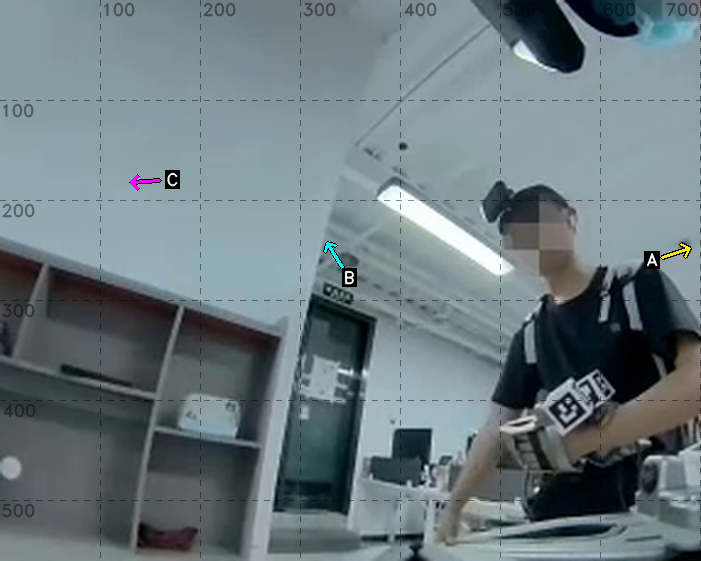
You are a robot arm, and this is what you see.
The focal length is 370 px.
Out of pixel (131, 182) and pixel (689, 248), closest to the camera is pixel (131, 182).
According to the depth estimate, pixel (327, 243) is 3.64 m from the camera.
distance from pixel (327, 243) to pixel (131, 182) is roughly 2.63 m
